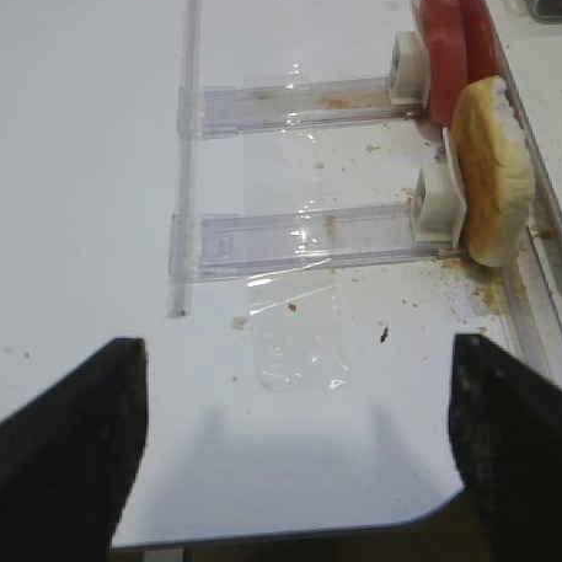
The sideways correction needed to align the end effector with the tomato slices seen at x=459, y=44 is 8.7 centimetres right.
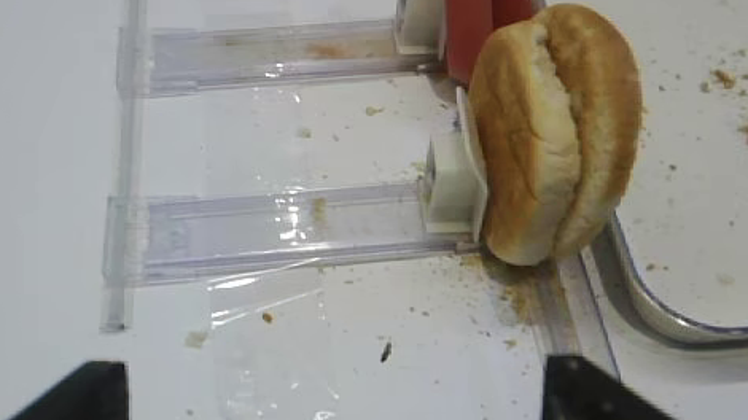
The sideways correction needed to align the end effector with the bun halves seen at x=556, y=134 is 7.2 centimetres right.
